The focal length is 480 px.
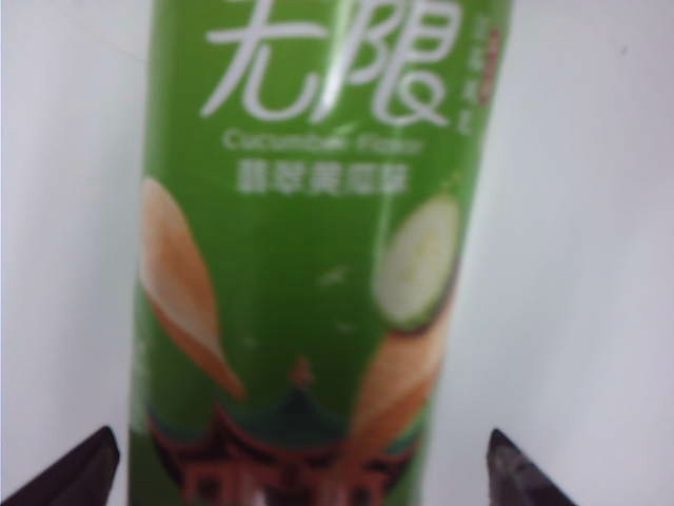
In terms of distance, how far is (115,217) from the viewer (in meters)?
0.15

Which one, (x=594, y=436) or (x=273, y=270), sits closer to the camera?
(x=273, y=270)

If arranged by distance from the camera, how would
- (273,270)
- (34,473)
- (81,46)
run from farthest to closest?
(34,473) > (81,46) > (273,270)

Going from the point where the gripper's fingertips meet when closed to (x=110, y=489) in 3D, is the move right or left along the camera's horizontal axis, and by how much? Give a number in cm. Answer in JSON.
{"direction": "left", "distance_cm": 3.7}

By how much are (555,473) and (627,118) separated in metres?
0.12

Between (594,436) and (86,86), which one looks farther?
(594,436)

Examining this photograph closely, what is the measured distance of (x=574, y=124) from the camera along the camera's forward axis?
14.7 centimetres

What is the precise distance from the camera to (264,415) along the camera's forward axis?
84mm

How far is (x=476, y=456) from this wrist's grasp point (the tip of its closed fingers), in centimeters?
9.5

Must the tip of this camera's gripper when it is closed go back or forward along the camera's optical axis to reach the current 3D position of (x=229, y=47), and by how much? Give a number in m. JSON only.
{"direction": "back", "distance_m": 0.020}

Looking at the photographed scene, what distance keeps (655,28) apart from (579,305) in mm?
87

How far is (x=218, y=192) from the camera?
78 mm

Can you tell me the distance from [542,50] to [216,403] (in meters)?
0.13

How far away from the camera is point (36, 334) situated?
15.3 cm

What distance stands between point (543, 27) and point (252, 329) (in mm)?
124

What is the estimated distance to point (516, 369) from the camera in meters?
0.16

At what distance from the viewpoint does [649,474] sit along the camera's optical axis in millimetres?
170

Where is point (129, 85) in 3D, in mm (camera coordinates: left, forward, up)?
(63, 140, 49)

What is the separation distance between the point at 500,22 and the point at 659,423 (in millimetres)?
143

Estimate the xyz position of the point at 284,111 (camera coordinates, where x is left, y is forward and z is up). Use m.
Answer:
(0.010, 0.077, 0.023)

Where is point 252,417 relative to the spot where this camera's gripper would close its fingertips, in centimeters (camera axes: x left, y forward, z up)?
(0.7, -1.1, 0.9)

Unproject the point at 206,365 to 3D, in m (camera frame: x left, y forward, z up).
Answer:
(0.024, 0.083, -0.019)

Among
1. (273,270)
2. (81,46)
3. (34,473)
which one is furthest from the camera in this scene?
(34,473)

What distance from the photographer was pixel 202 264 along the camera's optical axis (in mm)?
80

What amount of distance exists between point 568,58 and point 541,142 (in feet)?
0.08

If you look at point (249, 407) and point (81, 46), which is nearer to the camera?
point (249, 407)

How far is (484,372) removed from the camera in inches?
6.32
